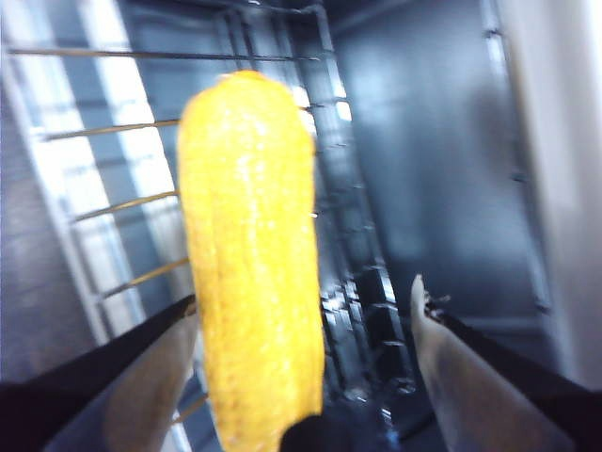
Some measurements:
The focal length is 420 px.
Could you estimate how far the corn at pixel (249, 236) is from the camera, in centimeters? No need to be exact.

13

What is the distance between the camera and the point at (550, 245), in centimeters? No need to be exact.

19

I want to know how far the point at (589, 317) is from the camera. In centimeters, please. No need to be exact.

19

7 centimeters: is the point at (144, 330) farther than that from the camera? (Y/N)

Y.

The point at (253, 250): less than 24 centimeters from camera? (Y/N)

Y.

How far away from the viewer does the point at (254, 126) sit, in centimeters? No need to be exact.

12

